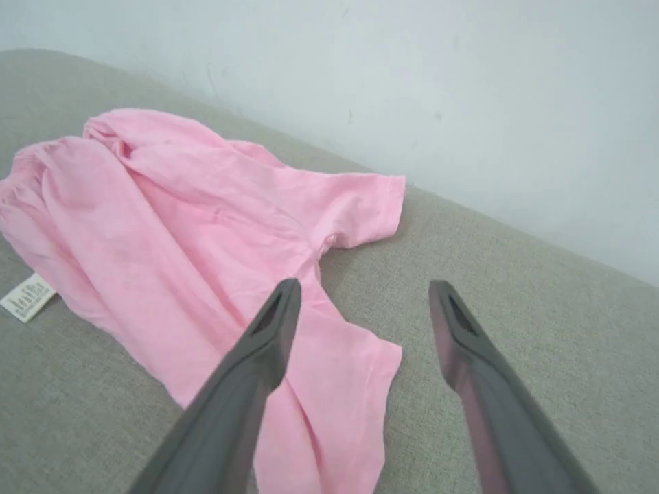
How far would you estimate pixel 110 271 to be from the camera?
22.9 centimetres

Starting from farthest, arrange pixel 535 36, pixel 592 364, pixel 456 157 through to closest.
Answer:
pixel 456 157
pixel 535 36
pixel 592 364

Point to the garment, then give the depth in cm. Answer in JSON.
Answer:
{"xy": [189, 213], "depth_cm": 27.8}

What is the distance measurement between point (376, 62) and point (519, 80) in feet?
0.598

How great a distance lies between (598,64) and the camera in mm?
318

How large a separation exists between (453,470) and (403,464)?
3.0 centimetres

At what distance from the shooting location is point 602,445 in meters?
0.206

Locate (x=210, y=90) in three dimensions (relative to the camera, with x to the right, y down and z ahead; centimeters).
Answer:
(-21.7, -28.8, 63.7)

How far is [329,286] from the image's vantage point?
264 mm

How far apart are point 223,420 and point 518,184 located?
49.5cm

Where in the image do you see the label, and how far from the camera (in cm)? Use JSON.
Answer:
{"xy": [27, 296], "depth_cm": 23.5}

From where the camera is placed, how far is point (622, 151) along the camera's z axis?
357 millimetres

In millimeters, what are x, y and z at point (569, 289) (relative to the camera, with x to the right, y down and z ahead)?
(233, 41, 304)

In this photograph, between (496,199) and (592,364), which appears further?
(496,199)

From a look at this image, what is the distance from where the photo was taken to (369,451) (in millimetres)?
183

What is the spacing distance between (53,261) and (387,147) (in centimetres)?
43.0

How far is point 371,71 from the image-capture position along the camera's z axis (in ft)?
1.496

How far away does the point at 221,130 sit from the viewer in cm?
40.9

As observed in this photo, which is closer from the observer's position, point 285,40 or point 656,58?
point 656,58
